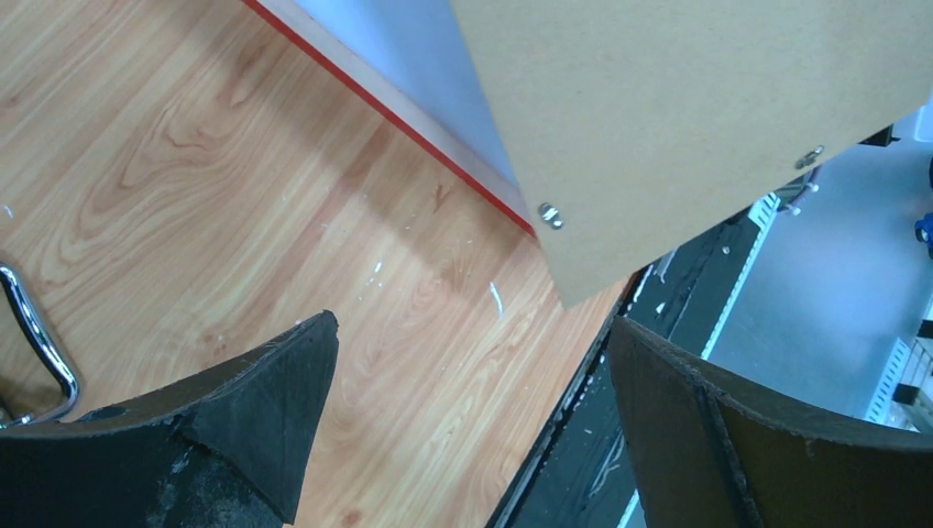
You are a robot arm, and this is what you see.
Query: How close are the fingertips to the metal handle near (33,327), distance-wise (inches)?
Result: 11.3in
